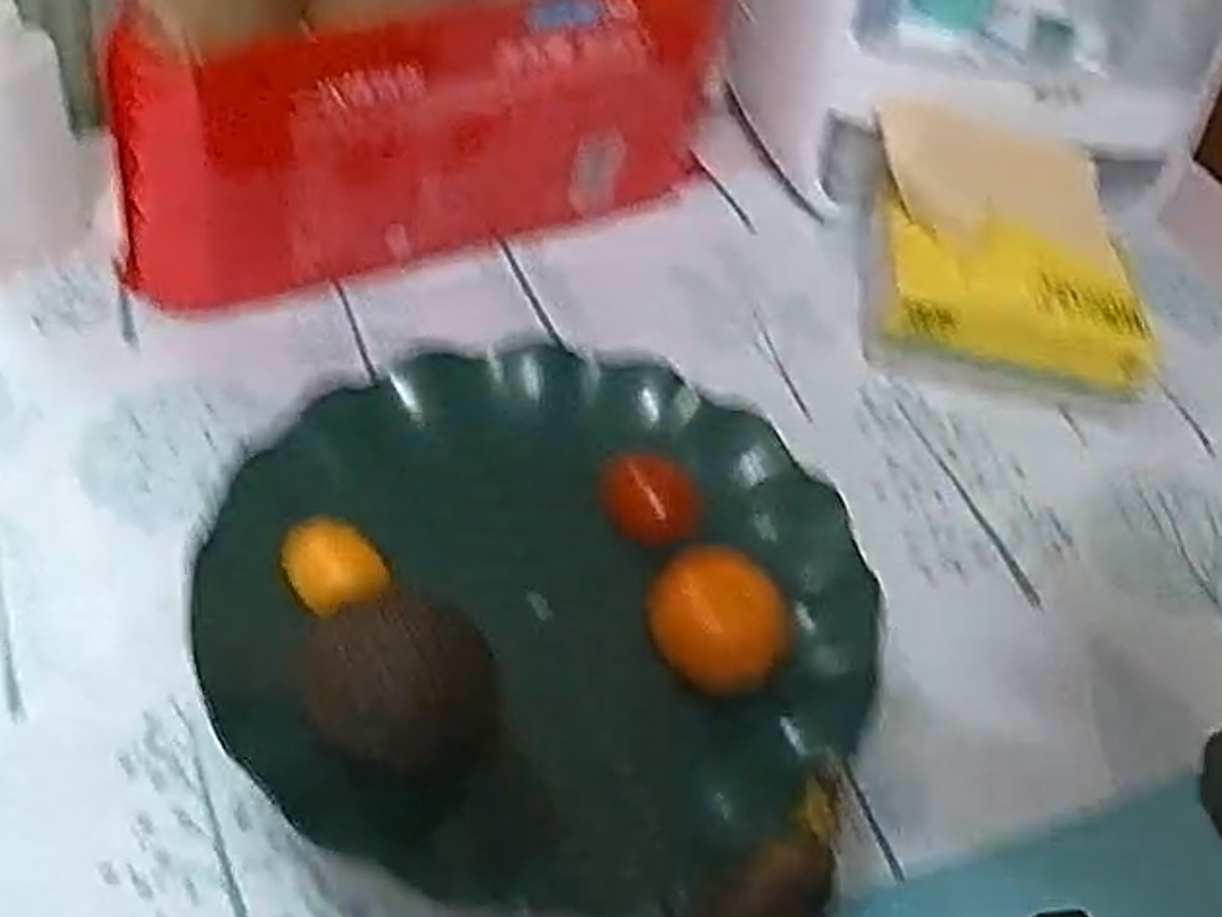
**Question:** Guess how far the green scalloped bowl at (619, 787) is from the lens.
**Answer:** 15.1 in

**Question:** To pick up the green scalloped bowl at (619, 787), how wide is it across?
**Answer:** 9.3 in

